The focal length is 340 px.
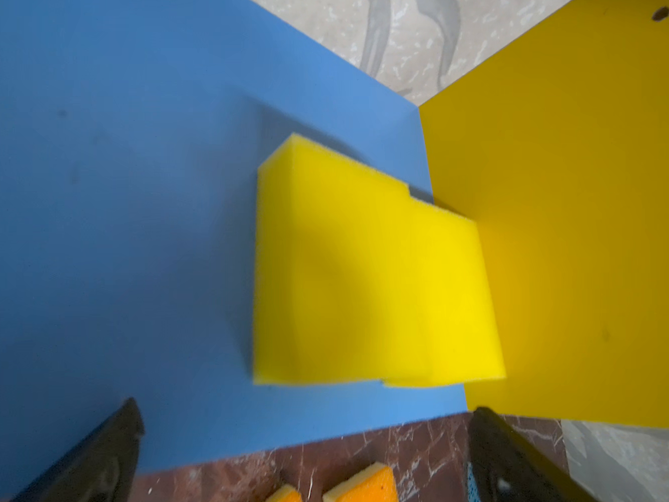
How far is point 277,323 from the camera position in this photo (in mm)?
117

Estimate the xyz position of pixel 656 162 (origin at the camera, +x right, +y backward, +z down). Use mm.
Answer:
(140, -161, -37)

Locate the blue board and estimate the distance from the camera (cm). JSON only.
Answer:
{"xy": [31, 196], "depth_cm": 9.2}

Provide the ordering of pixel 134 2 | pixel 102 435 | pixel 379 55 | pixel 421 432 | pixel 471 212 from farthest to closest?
pixel 421 432 > pixel 379 55 > pixel 471 212 > pixel 134 2 > pixel 102 435

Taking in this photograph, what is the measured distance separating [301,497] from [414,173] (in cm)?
25.4

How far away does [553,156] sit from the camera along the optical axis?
19.1 cm

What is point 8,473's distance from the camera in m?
0.078

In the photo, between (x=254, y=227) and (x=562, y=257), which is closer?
(x=254, y=227)

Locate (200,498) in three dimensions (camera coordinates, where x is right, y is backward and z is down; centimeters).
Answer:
(-9.3, -23.1, 15.8)

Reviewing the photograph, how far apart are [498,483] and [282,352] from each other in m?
0.065

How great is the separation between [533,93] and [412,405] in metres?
0.176

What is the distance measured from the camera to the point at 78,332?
0.093 meters

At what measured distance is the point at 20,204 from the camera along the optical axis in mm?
89

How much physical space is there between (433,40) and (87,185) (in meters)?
0.337

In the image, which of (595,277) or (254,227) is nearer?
(254,227)

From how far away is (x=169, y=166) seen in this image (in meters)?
0.122

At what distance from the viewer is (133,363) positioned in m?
0.101

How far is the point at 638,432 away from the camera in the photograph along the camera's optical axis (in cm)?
62.1
